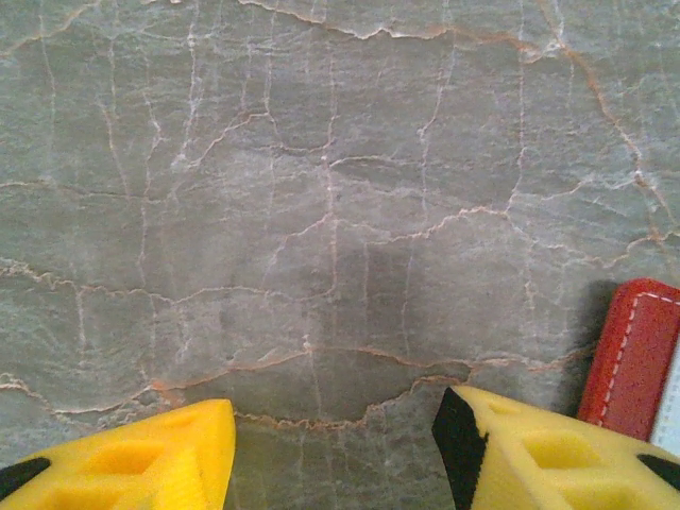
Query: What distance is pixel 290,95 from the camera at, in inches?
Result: 4.0
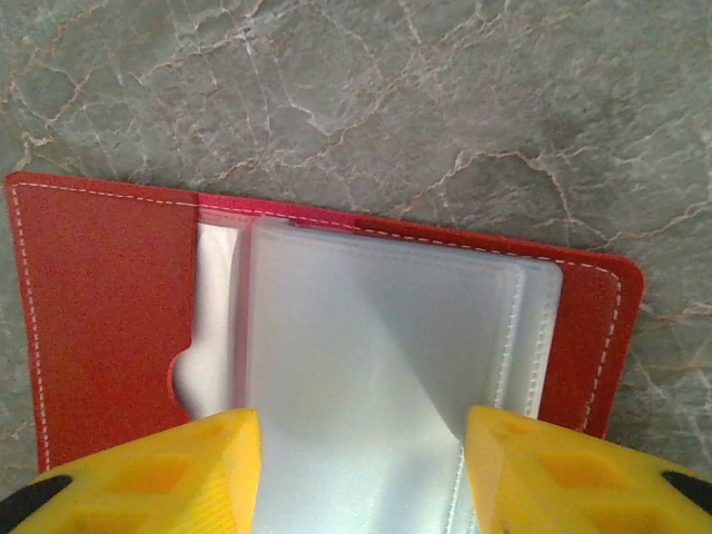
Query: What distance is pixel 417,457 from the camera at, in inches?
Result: 3.9
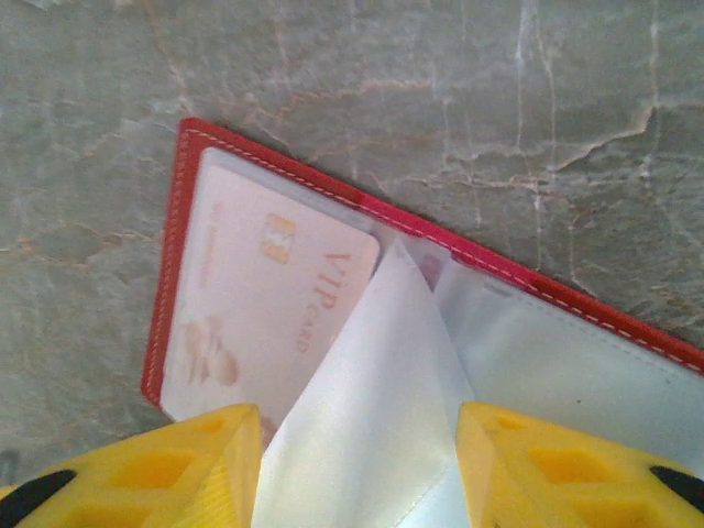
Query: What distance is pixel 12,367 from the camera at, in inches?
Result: 8.8
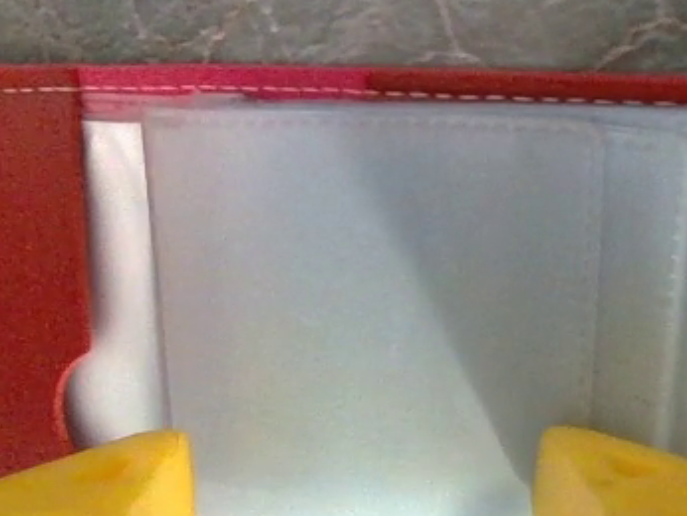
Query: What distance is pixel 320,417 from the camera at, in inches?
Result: 4.1
